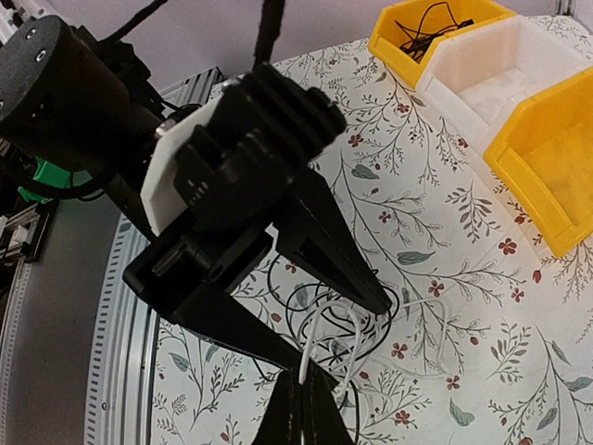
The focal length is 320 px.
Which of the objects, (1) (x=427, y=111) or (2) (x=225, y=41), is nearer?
(1) (x=427, y=111)

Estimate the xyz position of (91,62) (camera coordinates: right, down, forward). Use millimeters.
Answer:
(-86, -65, 100)

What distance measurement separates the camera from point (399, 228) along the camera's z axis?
11.47 inches

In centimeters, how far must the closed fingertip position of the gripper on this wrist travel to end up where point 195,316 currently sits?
4.8

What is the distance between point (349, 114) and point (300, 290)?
230 millimetres

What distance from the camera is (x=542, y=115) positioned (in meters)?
0.224

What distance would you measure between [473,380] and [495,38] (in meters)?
0.364

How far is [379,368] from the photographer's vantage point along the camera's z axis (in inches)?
9.40

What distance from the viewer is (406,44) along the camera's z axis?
385 millimetres

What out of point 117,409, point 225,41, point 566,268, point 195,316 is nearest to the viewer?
point 195,316

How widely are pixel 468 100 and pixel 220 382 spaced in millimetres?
420

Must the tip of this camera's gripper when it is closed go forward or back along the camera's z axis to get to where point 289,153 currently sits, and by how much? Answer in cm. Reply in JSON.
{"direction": "back", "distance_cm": 2.7}

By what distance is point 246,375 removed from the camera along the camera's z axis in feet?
0.901

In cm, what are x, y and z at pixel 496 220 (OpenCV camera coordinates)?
(18.7, 0.0, 25.8)

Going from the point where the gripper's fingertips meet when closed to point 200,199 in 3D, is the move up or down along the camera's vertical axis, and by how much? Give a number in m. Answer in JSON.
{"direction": "up", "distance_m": 0.058}

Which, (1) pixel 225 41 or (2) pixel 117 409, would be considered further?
(1) pixel 225 41

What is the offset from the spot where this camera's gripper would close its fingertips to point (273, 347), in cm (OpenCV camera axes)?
(-1.1, 0.0, 2.9)

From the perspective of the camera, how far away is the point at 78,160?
119 millimetres

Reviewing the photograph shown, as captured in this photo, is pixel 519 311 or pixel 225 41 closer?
pixel 519 311

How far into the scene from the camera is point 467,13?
34.6cm

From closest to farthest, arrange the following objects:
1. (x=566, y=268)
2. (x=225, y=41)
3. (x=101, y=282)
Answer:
(x=566, y=268), (x=101, y=282), (x=225, y=41)

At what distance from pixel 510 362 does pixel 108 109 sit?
1.037 ft

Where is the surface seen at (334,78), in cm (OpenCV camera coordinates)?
(5.5, -20.9, 43.2)

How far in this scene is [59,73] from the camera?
0.278ft

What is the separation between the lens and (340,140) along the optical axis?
1.211 ft

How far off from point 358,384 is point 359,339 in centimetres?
3.9

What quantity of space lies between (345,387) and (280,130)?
24.0 cm
